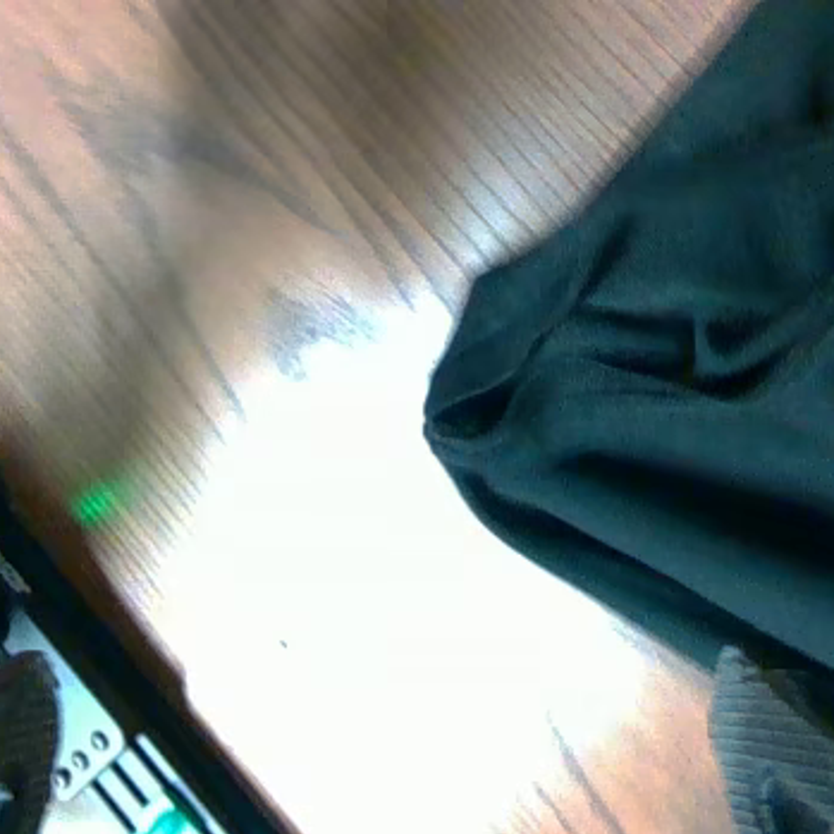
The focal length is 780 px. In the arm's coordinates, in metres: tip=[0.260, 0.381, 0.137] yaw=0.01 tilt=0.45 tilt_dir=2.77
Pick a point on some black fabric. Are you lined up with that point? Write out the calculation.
Black fabric: pixel (787, 409)
Where the gripper would land: (591, 429)
Offset right in the image: about 0.048 m
Offset up in the image: about 0.012 m
Image right, in the arm's axes = (cos(yaw), sin(yaw)) = (cos(0.01), sin(0.01)) = (1.000, 0.010)
Image up, in the arm's axes = (-sin(yaw), cos(yaw)) = (-0.010, 1.000)
Move = offset right * image right + offset up * image up = 0.048 * (1.000, 0.010) + 0.012 * (-0.010, 1.000) = (0.048, 0.012) m
New position = tip + move = (0.260, 0.381) + (0.048, 0.012) = (0.308, 0.393) m
Distance to move = sqrt(0.048^2 + 0.012^2) = 0.049 m
Lined up (within 0.02 m)? 0.049 >= 0.02, so no
